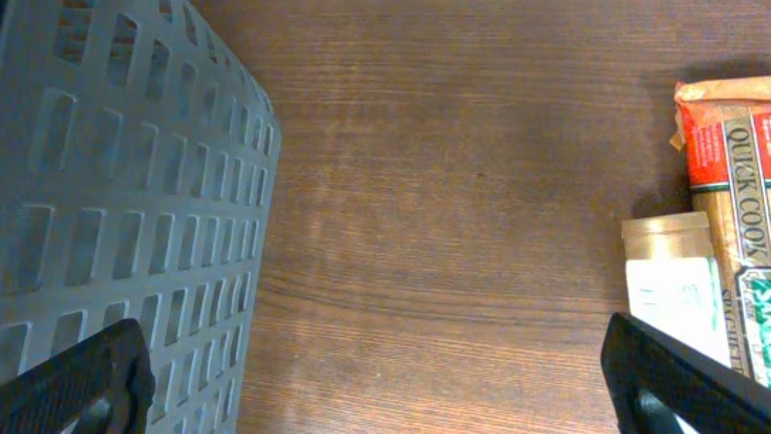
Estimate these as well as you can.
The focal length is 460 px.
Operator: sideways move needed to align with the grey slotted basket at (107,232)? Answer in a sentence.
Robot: Seen from the wrist camera, the grey slotted basket at (107,232) is offset from the fingertips by 10.1 centimetres left.
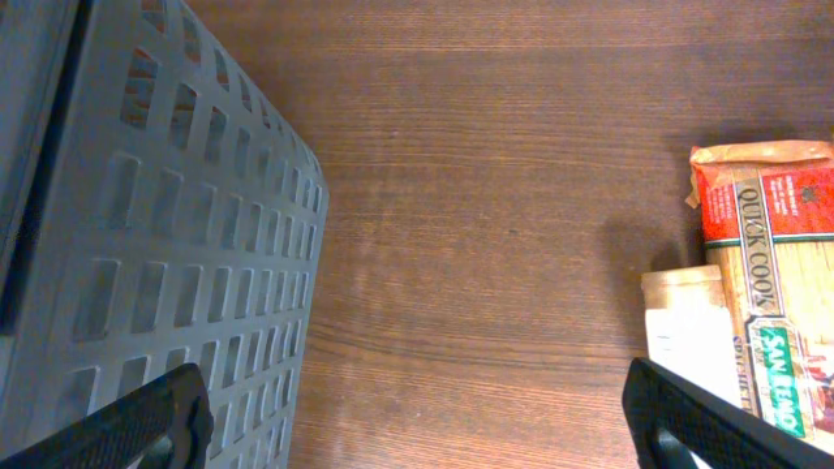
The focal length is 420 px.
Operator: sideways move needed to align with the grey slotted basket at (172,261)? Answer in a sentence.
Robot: Seen from the wrist camera, the grey slotted basket at (172,261) is offset from the fingertips by 10.1 centimetres left.
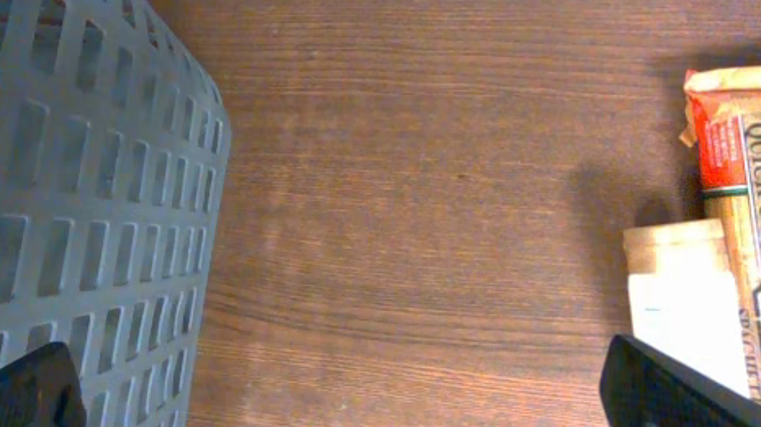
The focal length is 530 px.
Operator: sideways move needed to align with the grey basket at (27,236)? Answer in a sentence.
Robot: Seen from the wrist camera, the grey basket at (27,236) is offset from the fingertips by 10.2 centimetres left.
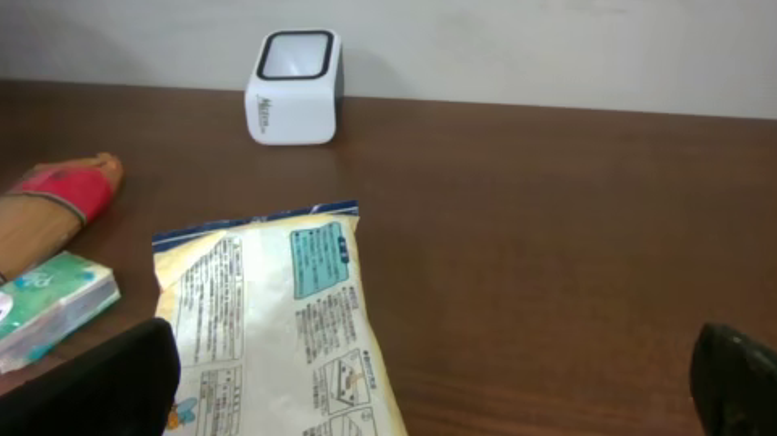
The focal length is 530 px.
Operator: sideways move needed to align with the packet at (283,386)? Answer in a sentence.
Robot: Seen from the wrist camera, the packet at (283,386) is offset from the fingertips by 7.3 centimetres left.
